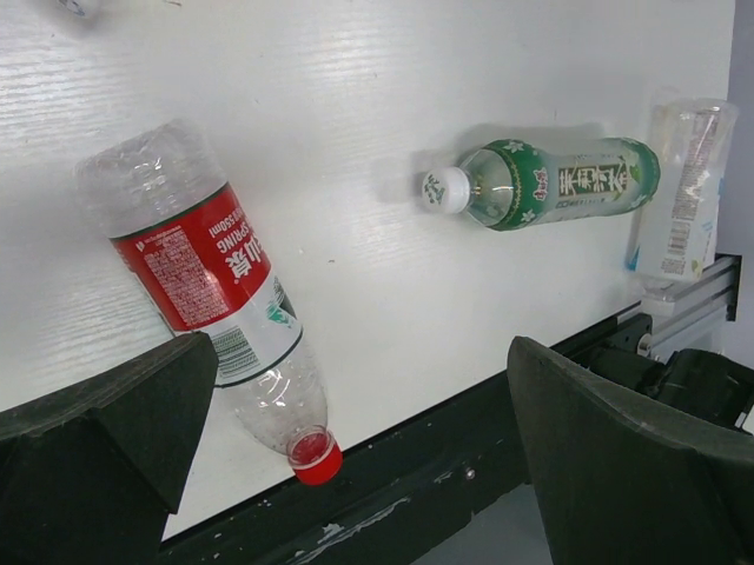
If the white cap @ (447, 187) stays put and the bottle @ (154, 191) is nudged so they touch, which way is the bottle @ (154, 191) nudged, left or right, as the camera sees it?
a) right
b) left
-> a) right
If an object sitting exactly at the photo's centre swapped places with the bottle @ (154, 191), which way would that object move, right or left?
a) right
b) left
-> b) left
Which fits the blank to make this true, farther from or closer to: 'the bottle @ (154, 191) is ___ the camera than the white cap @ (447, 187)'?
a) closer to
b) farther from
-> a) closer to
